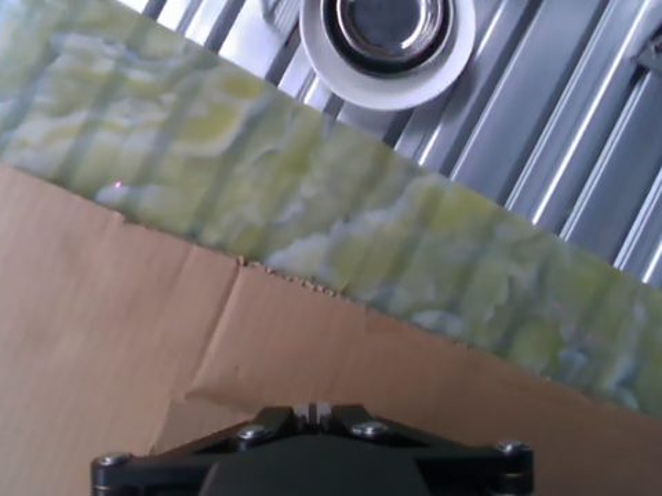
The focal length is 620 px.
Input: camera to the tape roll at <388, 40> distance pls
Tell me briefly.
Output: Estimated at 0.390 m.
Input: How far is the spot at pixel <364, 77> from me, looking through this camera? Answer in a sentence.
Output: It's 0.388 m away.
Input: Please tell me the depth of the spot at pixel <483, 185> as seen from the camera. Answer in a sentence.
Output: The spot at pixel <483, 185> sits about 0.407 m away.
